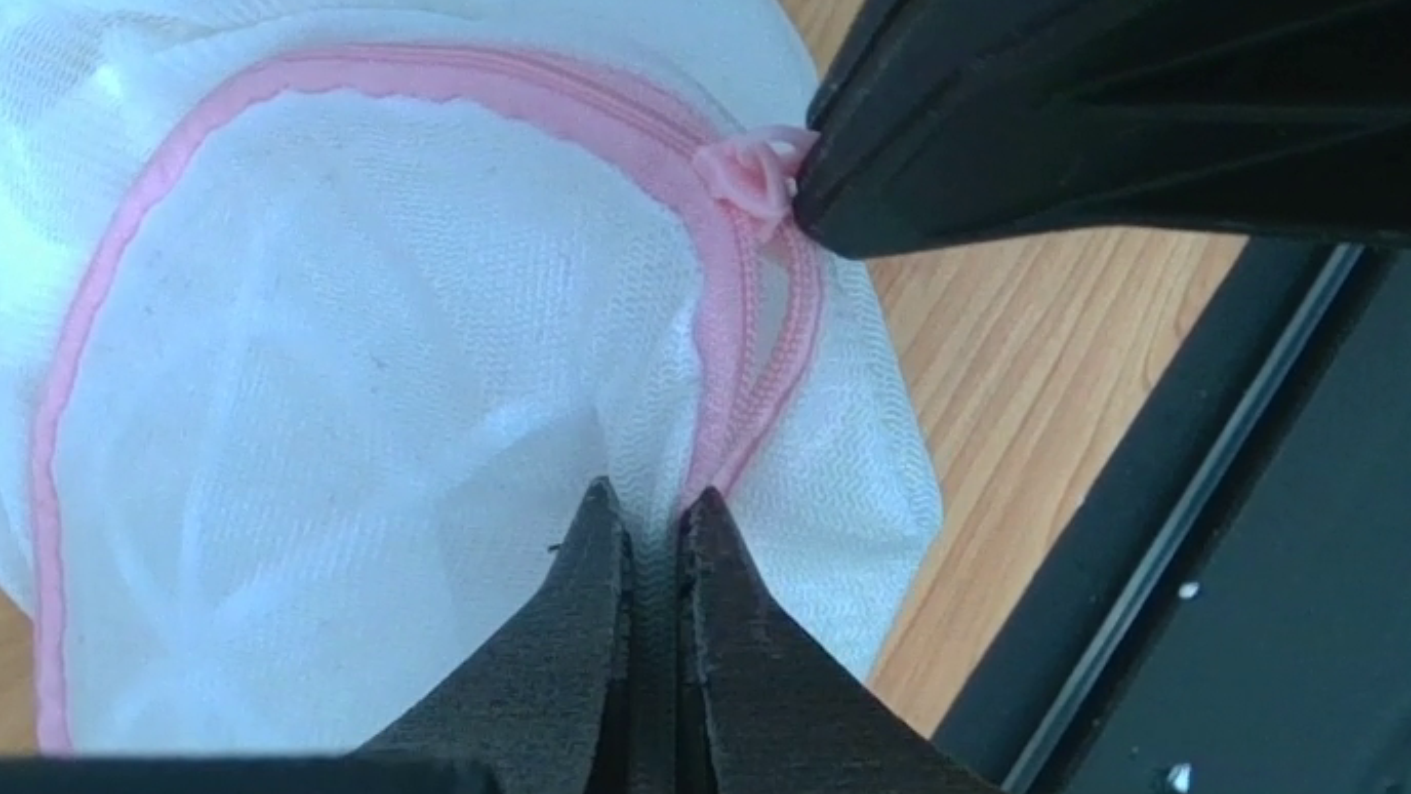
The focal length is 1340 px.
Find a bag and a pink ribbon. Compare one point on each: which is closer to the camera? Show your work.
Bag: pixel (325, 265), depth: about 17.1 cm
Pink ribbon: pixel (743, 163), depth: about 13.6 cm
Depths: 13.6 < 17.1
Closer to the camera: pink ribbon
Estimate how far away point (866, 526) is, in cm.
15.8
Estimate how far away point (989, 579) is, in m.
0.262
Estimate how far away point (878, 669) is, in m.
0.261
